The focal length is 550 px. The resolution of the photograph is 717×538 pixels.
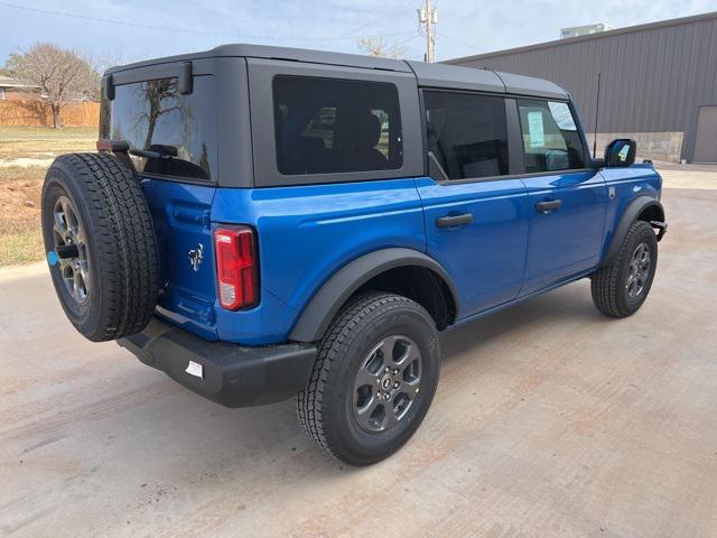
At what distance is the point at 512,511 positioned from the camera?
2.36 m

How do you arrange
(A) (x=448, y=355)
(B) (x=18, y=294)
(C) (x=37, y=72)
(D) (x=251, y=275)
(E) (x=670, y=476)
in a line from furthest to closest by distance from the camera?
1. (C) (x=37, y=72)
2. (B) (x=18, y=294)
3. (A) (x=448, y=355)
4. (E) (x=670, y=476)
5. (D) (x=251, y=275)

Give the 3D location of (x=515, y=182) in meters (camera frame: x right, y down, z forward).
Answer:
(0.95, -0.53, 3.35)

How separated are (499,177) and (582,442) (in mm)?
1529

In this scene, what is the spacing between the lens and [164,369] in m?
2.50

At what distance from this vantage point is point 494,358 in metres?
3.91

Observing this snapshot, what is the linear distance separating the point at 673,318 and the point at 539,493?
294 cm

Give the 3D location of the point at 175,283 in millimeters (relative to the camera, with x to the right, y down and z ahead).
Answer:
(-828, 63, 2504)

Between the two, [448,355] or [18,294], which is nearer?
[448,355]

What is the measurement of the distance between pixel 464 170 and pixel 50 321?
3.63 m

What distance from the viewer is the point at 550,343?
4172 millimetres

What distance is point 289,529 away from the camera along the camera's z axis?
2281 millimetres

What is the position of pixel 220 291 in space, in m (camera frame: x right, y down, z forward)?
(-0.56, 0.09, 2.23)

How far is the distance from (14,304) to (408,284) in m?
3.94

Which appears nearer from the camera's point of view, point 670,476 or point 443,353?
point 670,476

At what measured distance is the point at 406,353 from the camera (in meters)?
2.76

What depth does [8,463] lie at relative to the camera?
8.96 feet

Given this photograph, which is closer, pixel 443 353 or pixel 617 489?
pixel 617 489

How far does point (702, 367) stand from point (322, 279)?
114 inches

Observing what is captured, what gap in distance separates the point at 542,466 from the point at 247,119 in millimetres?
2086

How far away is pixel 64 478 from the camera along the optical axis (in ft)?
8.60

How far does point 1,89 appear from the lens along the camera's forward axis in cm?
5647

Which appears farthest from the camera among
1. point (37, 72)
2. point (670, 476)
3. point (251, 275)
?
point (37, 72)
